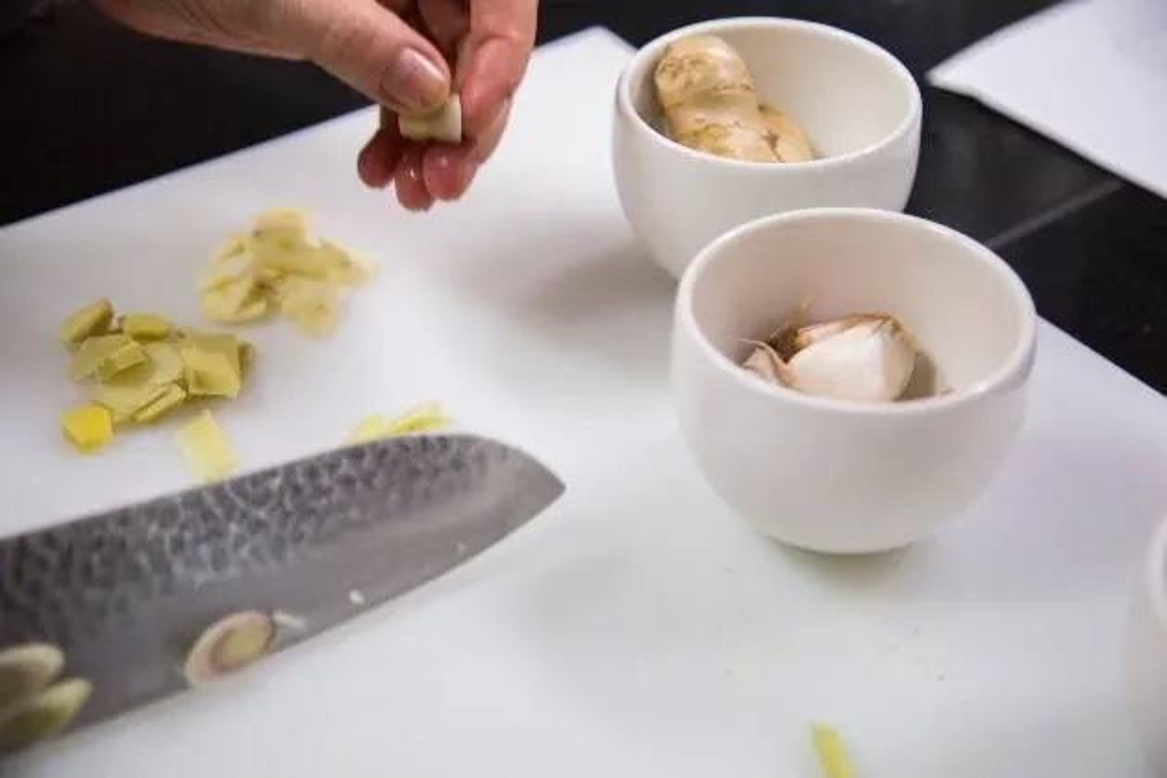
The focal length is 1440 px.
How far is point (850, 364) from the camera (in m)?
0.484
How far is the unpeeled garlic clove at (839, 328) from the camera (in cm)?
50.2
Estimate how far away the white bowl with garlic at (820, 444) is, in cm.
47.7
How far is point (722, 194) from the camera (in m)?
0.587
